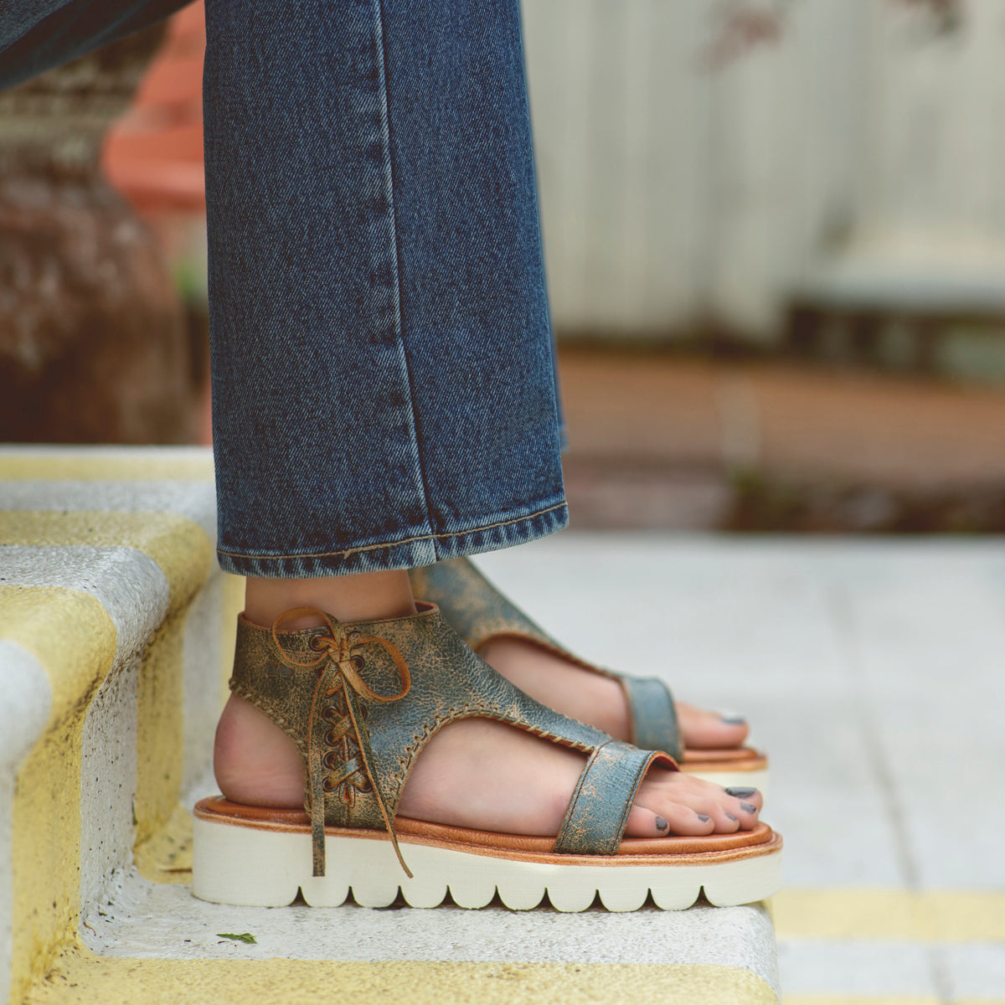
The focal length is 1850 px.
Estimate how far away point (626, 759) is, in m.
0.85
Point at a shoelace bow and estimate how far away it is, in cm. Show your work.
Position in the image: (345, 724)
Opposite edges: (322, 874), (331, 617)
Apparent size = √((331 - 322)² + (874 - 617)²) = 257 px
Physical size ≈ 11.6 cm
Depth = focal length × physical size / apparent size = 1850 × 11.6 / 257 = 83.5 cm
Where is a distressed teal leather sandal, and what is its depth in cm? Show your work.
Position in the image: (373, 760)
Opposite edges: (232, 688), (779, 878)
Apparent size = √((779 - 232)² + (878 - 688)²) = 579 px
Physical size ≈ 26.3 cm
Depth = focal length × physical size / apparent size = 1850 × 26.3 / 579 = 84.0 cm
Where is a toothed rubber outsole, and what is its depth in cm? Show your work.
Position in the image: (461, 873)
Opposite edges: (196, 864), (779, 884)
Apparent size = √((779 - 196)² + (884 - 864)²) = 583 px
Physical size ≈ 26.6 cm
Depth = focal length × physical size / apparent size = 1850 × 26.6 / 583 = 84.4 cm
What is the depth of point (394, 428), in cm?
78.3
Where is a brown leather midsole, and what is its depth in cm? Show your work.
Position in the image: (504, 844)
Opposite edges: (195, 812), (778, 848)
Apparent size = √((778 - 195)² + (848 - 812)²) = 584 px
Physical size ≈ 26.5 cm
Depth = focal length × physical size / apparent size = 1850 × 26.5 / 584 = 83.9 cm
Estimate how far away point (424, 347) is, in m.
0.79
